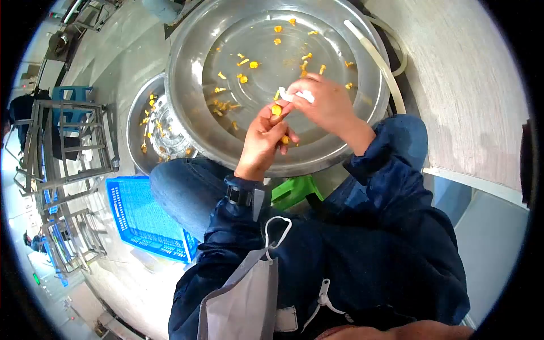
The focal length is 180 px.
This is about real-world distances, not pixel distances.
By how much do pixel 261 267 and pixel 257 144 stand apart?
0.672 ft

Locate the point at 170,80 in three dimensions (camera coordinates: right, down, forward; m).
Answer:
(-0.333, -0.288, 0.486)

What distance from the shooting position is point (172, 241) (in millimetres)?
763

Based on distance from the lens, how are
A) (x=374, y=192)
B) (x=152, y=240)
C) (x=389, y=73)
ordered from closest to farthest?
(x=374, y=192), (x=389, y=73), (x=152, y=240)

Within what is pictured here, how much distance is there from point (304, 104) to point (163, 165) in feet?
1.114

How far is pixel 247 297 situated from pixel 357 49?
763 mm

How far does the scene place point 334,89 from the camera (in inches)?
9.81

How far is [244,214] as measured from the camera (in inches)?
12.80

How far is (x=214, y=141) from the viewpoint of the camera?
579mm

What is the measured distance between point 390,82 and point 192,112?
2.205 ft

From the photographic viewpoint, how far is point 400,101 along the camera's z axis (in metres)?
0.388

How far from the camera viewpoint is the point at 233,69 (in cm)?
59.5

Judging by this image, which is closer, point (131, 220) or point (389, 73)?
point (389, 73)

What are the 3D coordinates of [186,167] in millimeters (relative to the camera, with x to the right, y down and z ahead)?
(-193, 9, 385)

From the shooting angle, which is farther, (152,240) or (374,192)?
(152,240)

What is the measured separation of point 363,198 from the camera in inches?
14.79

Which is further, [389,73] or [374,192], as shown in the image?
[389,73]

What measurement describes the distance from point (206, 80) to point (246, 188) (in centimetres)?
51.9

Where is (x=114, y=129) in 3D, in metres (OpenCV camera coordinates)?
(-1.169, -0.264, 0.935)

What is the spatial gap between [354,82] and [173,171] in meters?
0.659

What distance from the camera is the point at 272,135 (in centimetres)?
30.7

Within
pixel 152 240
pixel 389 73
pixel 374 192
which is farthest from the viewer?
pixel 152 240

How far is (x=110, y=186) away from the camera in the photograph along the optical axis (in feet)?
2.301
